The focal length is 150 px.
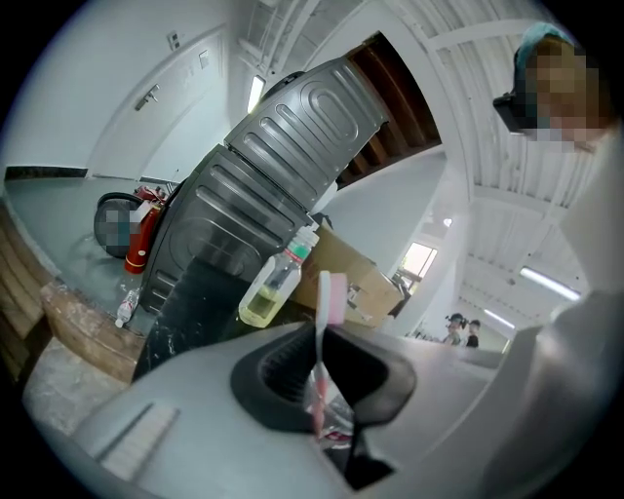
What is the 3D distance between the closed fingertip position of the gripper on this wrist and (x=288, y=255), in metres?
0.164

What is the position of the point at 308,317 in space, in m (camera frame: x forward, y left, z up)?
(0.463, 0.022, -0.223)

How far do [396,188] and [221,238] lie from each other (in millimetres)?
1704

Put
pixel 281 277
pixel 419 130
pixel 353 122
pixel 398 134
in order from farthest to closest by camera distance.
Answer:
pixel 398 134 → pixel 419 130 → pixel 353 122 → pixel 281 277

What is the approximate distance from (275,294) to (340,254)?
511mm

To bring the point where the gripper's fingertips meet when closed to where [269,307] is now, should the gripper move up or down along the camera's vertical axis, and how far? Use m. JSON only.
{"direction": "down", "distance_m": 0.057}

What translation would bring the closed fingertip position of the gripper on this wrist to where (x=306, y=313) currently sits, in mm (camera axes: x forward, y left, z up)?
(380, 38, -168)

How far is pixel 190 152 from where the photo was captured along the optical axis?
1.457 metres

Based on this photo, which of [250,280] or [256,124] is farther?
[250,280]

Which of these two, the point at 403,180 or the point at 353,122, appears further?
the point at 403,180

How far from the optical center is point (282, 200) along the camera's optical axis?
23.66 inches

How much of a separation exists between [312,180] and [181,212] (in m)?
0.557

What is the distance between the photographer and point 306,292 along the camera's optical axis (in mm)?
747

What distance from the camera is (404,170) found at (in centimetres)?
149.6

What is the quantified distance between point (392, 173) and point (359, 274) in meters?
1.644

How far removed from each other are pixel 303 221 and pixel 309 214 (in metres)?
0.093

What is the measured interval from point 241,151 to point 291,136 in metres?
0.212

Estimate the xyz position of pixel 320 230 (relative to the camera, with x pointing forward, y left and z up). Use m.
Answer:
(0.961, -0.034, 0.130)

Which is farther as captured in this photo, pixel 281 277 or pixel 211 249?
pixel 211 249

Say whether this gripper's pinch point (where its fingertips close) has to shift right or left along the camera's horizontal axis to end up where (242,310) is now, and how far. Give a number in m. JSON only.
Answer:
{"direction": "left", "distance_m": 0.145}

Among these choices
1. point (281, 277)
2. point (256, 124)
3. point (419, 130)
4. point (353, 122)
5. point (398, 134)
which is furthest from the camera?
point (398, 134)

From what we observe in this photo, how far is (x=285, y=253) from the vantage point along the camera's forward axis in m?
0.260

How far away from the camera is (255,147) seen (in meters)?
0.481

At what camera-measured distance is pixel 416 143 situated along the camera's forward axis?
1.259m

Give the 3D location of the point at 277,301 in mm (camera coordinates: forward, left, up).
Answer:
(270, 73, -99)

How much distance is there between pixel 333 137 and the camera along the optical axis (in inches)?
23.52

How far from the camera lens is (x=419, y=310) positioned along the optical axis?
1427 mm
